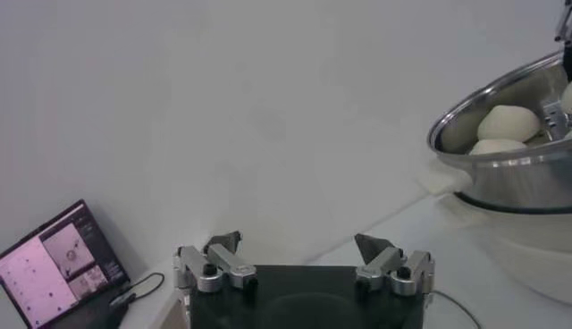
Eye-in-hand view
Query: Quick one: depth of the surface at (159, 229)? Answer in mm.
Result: ~789 mm
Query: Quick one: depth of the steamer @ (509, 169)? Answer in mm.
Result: ~294 mm
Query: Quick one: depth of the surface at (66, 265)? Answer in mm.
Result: ~797 mm
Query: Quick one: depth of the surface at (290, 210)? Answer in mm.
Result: ~745 mm
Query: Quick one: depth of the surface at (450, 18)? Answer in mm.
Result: ~628 mm
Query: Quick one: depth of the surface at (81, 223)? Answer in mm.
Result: ~770 mm
